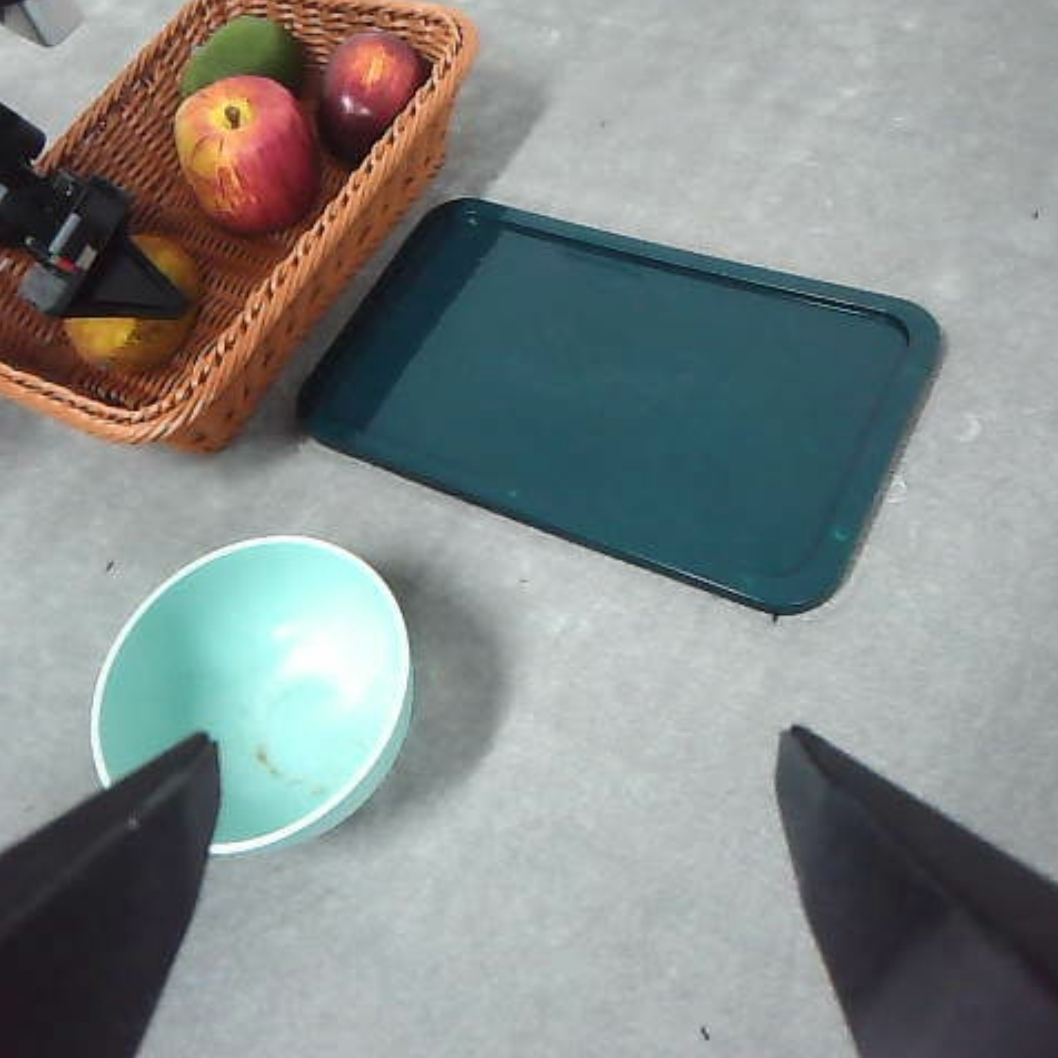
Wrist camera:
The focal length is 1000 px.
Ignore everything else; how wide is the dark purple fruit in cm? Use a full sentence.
A gripper closing on the dark purple fruit needs an opening of about 6.0 centimetres.
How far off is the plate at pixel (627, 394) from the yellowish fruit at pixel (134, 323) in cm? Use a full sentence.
In the real scene, the yellowish fruit and the plate are separated by 23.9 centimetres, point to point.
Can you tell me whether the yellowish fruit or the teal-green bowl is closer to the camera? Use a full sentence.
Of the yellowish fruit and the teal-green bowl, the lower depth value goes to the teal-green bowl.
